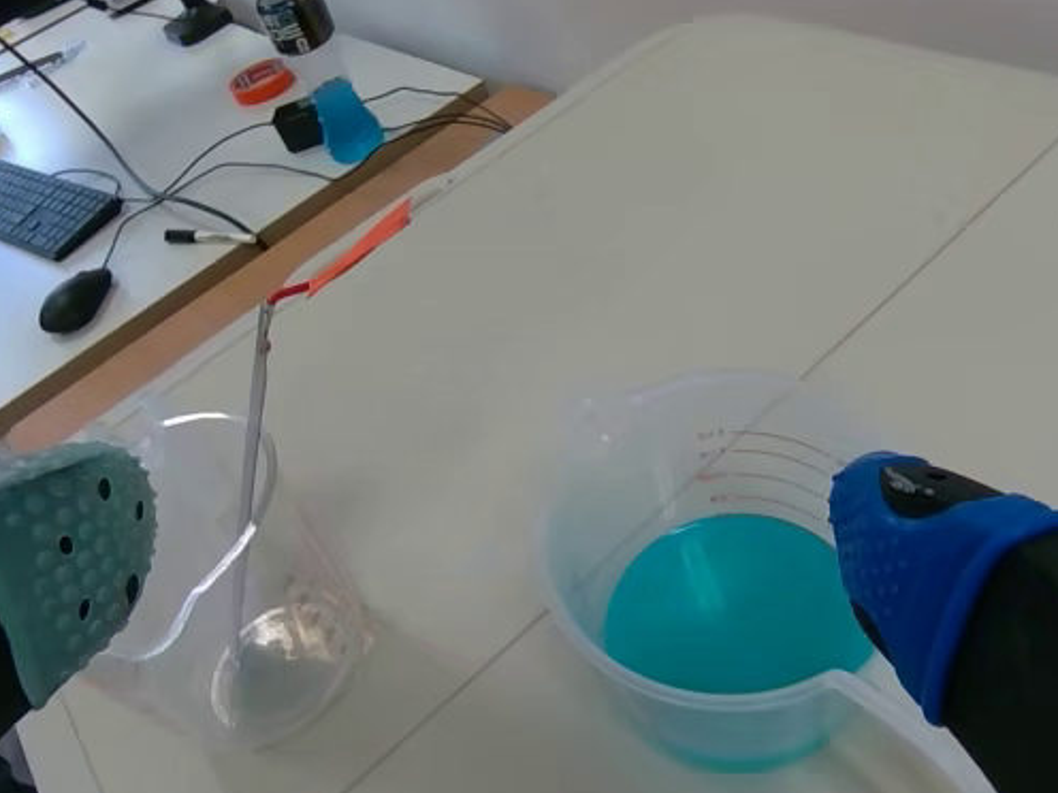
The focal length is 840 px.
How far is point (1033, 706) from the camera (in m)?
0.082
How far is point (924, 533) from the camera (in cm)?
9.4
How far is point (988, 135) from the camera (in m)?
0.409
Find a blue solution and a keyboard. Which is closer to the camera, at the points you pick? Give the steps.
Blue solution: at (350, 131), depth ≈ 96.0 cm
Keyboard: at (28, 209), depth ≈ 109.3 cm
Compare the depths: 96.0 < 109.3
Closer: blue solution
